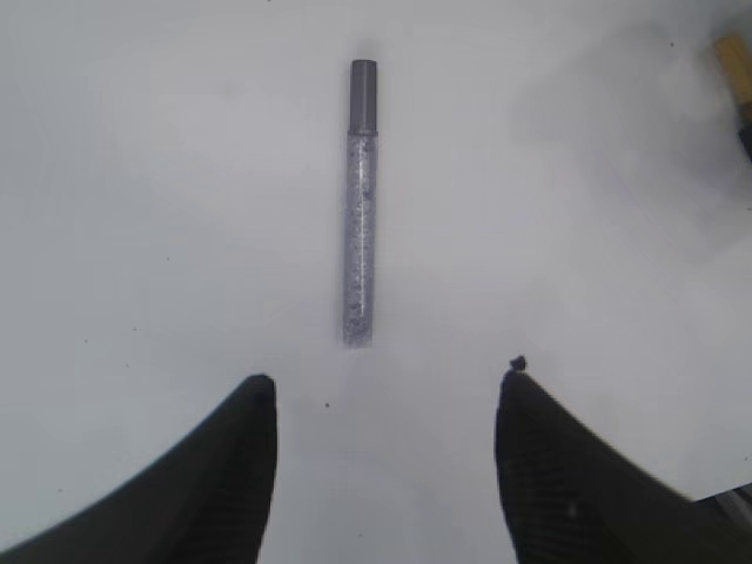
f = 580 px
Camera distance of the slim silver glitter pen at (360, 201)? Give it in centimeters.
I'd say 25.9 centimeters.

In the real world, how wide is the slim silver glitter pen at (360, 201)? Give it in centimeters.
That'd be about 1.4 centimeters.

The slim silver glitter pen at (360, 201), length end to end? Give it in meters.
0.129 meters.

